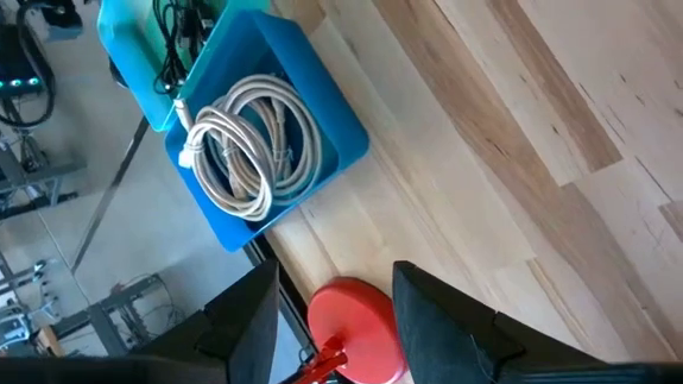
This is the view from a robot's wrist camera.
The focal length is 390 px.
Need to know: does aligning with the blue bin at 264,31 require a leftward move of the jaws? Write 1 for yes and 0 for no. 1
Give me the range from the camera to the blue bin at 264,31. [cm] No need to be exact. Roughly 36 cm.
In this wrist-cam shot, should you move up or down to point straight at the blue bin at 264,31? Up.
